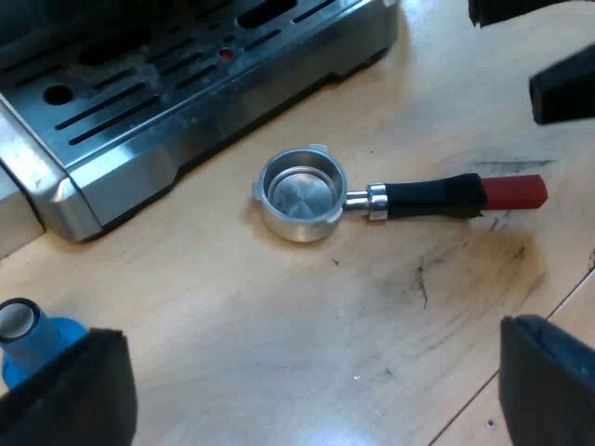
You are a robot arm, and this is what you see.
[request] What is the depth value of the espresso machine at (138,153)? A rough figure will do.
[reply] 36 centimeters
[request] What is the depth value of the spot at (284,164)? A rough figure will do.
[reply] 39 centimeters
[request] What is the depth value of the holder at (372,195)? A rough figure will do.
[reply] 39 centimeters
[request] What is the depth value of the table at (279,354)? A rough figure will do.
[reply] 36 centimeters
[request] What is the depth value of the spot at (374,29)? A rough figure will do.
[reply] 46 centimeters
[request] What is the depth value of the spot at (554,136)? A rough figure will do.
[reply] 47 centimeters
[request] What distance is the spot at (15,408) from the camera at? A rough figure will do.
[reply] 8 centimeters
